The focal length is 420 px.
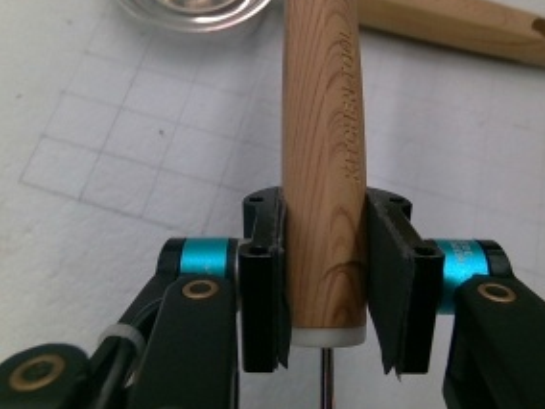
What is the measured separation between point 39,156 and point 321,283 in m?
0.126

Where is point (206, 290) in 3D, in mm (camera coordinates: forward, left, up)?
(71, 11, -15)

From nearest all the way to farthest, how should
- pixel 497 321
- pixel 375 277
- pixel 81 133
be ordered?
1. pixel 497 321
2. pixel 375 277
3. pixel 81 133

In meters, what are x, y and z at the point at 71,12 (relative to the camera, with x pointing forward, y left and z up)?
(0.177, 0.085, 0.081)

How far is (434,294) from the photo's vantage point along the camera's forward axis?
0.072 meters

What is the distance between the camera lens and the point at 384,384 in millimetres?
137

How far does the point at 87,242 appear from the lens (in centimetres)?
14.8

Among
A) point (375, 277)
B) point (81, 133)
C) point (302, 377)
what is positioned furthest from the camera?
point (81, 133)

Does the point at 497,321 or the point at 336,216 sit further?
the point at 336,216

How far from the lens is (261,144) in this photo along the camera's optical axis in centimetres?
16.1

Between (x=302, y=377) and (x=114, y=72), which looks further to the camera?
(x=114, y=72)

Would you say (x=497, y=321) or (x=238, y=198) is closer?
(x=497, y=321)

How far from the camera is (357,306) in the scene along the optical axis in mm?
86

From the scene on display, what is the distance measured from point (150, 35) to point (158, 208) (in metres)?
0.076

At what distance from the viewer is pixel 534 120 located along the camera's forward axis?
0.168 meters

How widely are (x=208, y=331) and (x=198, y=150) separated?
0.108 metres

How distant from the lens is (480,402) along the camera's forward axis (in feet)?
0.218

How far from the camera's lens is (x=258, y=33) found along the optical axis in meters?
0.177

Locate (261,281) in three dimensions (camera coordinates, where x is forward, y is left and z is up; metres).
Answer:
(0.074, 0.002, -0.014)

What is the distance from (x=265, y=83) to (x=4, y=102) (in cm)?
10.2

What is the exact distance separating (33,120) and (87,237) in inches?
2.10

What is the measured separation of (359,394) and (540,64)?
0.496 ft

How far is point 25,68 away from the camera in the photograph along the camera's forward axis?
0.169 m
